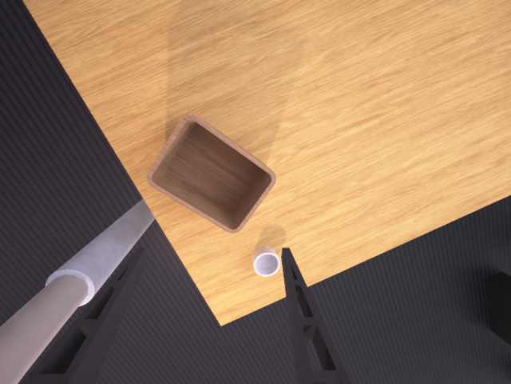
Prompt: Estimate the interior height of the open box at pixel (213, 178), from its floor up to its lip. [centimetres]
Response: 10.2cm.

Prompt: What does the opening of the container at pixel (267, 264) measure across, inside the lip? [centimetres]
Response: 5.0cm.

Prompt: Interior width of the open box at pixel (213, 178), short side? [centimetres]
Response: 11.1cm.

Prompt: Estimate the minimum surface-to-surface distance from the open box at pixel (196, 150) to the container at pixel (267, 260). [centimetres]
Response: 10.3cm.

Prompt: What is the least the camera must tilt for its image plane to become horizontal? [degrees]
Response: 17 deg.

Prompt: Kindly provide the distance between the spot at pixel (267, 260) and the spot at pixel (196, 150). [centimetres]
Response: 28.5cm.

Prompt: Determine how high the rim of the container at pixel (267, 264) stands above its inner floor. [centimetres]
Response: 2.5cm.

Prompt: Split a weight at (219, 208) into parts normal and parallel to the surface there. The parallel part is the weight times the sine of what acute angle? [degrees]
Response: 90 deg.

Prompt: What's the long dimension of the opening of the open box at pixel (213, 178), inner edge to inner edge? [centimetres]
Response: 15.5cm.

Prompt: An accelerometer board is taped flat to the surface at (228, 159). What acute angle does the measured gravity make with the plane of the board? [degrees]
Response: 90 deg.

